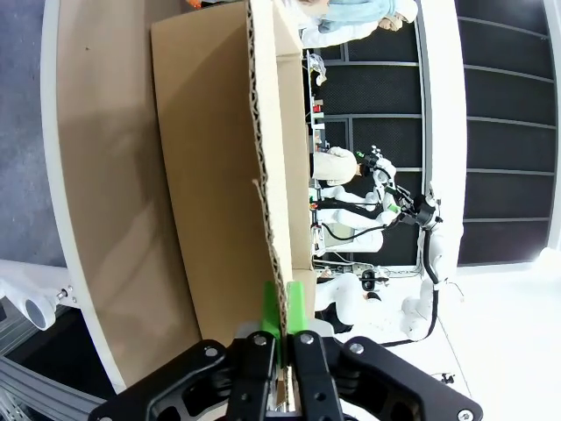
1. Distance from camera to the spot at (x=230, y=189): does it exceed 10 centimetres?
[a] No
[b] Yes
[b] Yes
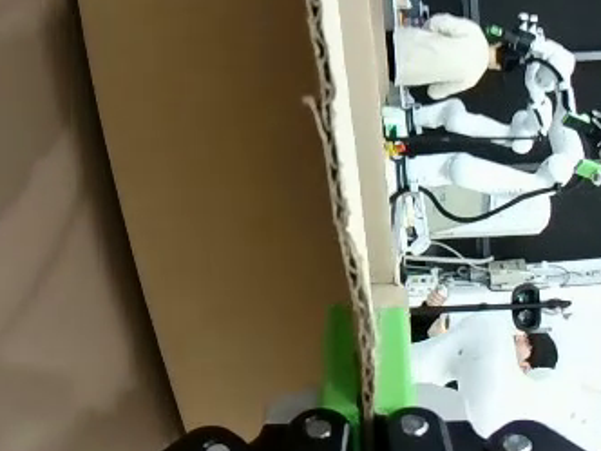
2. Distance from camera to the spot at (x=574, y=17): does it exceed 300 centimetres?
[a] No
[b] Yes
[b] Yes
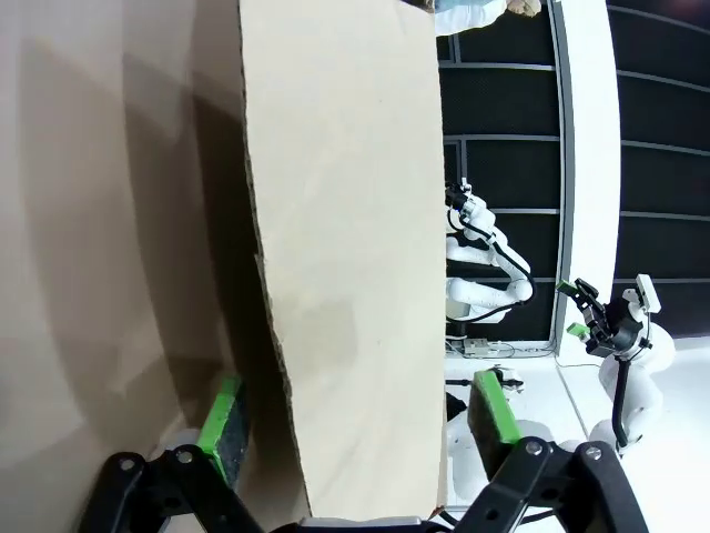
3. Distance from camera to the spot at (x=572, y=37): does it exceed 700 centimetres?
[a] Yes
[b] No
[b] No
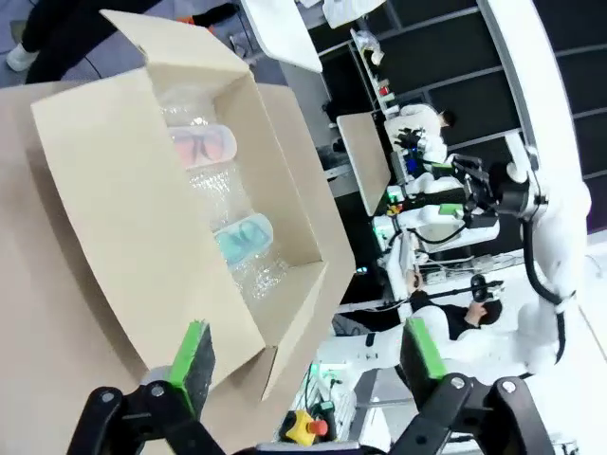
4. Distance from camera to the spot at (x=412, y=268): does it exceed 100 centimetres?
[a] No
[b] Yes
[b] Yes
